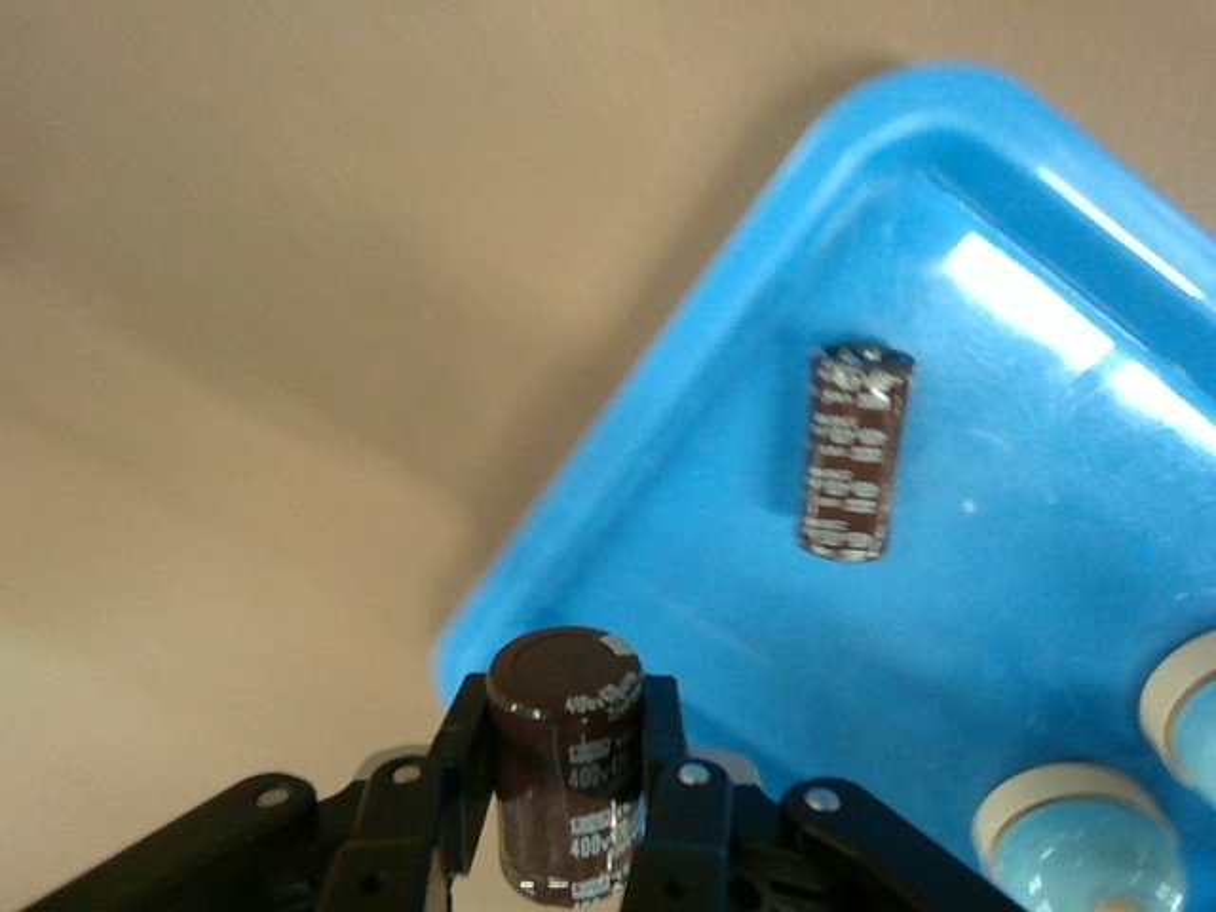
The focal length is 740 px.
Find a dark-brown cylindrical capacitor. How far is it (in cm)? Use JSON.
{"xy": [859, 380], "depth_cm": 19.9}
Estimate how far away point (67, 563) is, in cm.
30.9
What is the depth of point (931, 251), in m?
0.211
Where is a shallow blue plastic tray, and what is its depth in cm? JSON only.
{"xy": [943, 223], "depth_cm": 20.8}
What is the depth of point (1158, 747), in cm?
24.9
